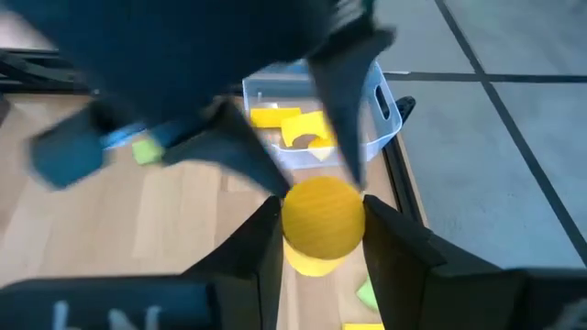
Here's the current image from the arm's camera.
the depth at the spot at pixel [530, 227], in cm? 131.2 cm
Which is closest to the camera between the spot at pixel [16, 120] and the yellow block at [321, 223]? the yellow block at [321, 223]
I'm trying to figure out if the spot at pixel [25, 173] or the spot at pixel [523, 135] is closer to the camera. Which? the spot at pixel [25, 173]
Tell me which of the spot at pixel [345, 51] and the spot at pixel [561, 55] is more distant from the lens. the spot at pixel [561, 55]
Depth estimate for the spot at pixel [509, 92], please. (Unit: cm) 177.6 cm
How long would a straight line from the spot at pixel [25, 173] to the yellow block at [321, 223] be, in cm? 44.6 cm
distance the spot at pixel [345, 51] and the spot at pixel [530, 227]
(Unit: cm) 161.9 cm
